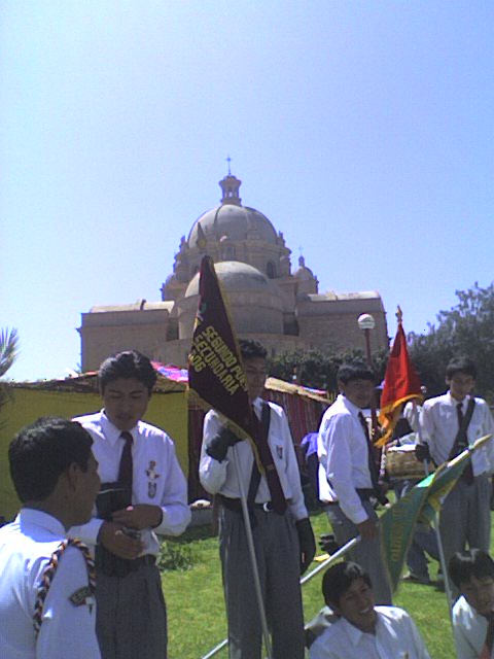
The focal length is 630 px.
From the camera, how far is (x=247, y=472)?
3574 mm

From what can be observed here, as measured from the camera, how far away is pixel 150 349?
2395 inches

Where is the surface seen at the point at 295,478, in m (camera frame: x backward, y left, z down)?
(-3.74, -0.29, 0.89)

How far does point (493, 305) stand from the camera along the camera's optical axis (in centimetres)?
4075

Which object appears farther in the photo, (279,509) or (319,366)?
(319,366)

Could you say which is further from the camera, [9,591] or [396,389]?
[396,389]

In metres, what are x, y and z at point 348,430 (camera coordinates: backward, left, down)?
(-4.14, -0.67, 0.67)

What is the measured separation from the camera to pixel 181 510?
3.01 m

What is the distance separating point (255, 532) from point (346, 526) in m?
0.94

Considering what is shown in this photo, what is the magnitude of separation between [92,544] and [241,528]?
1056 mm

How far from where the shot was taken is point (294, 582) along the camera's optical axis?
3.47 metres

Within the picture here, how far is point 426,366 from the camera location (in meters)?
41.0

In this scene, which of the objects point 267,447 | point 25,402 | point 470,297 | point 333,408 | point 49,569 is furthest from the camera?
point 470,297

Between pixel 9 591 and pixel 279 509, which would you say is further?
pixel 279 509

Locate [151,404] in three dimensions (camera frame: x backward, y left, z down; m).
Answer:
(-11.15, 1.69, 1.33)

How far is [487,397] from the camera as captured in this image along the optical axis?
1596 inches

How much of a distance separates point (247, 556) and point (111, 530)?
3.67ft

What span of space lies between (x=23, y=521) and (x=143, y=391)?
1401 millimetres

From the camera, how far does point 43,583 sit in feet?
4.96

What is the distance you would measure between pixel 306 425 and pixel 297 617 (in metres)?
12.2

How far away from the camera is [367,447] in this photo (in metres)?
4.20

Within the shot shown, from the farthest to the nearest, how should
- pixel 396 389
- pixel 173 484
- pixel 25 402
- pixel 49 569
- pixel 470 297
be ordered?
pixel 470 297 → pixel 25 402 → pixel 396 389 → pixel 173 484 → pixel 49 569

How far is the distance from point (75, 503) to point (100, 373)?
1.42 m
